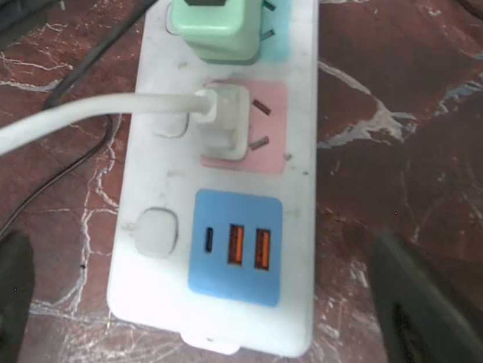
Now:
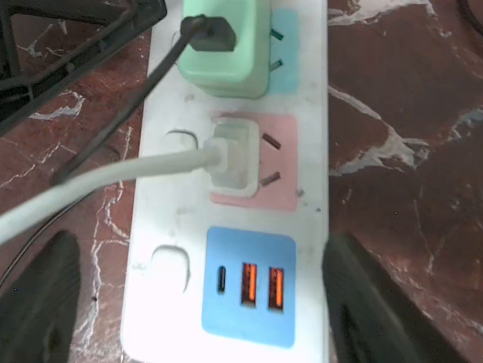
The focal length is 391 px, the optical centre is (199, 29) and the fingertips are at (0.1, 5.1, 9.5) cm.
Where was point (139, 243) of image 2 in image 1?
[129, 206]
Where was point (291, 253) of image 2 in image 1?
[278, 215]
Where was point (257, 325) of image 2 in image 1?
[243, 284]
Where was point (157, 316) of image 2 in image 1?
[145, 278]
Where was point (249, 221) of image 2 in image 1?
[238, 183]
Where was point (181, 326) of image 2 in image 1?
[168, 287]
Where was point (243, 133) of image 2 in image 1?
[233, 93]
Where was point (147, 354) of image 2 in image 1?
[133, 314]
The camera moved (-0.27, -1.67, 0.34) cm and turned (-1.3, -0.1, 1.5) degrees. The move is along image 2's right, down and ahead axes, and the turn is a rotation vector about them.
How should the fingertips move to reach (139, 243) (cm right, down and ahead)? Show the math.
Match in image 1: (129, 206)
Lens distortion: small
With the camera's turn undone = (129, 206) rotated by (1.3, 0.1, -1.5) degrees = (135, 197)
Disparity in y = 197 - 243 = -46 px
Pixels from centre = 197 - 29 = 168 px
Depth = (focal length · move down - pixels from centre · move ahead) / disparity = (391 · (-1.67) - 168 · 0.34) / (-46) = (-652.97 - 57.12) / (-46) = -710.09 / (-46) = 15.4 cm
Right of the camera ≈ -2.4 cm
Down from the camera ≈ 7.9 cm
From the fingertips = (right, down, depth) - fingertips = (-2.4, 7.9, 15.4) - (0.1, 5.1, 9.5) = (-2.5, 2.8, 5.9) cm
Between the fingers? no
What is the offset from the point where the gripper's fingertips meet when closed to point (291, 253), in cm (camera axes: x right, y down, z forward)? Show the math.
Match in image 1: (278, 215)
Lens distortion: small
With the camera's turn undone = (278, 215) rotated by (1.3, 0.1, -1.5) degrees = (283, 202)
Disparity in y = 202 - 253 = -51 px
Pixels from centre = 202 - 29 = 173 px
Depth = (focal length · move down - pixels from centre · move ahead) / disparity = (391 · (-1.67) - 173 · 0.34) / (-51) = (-652.97 - 58.82) / (-51) = -711.79 / (-51) = 14.0 cm
Right of the camera ≈ 3.3 cm
Down from the camera ≈ 7.5 cm
From the fingertips = (right, down, depth) - fingertips = (3.3, 7.5, 14.0) - (0.1, 5.1, 9.5) = (3.2, 2.4, 4.5) cm
Between the fingers? no
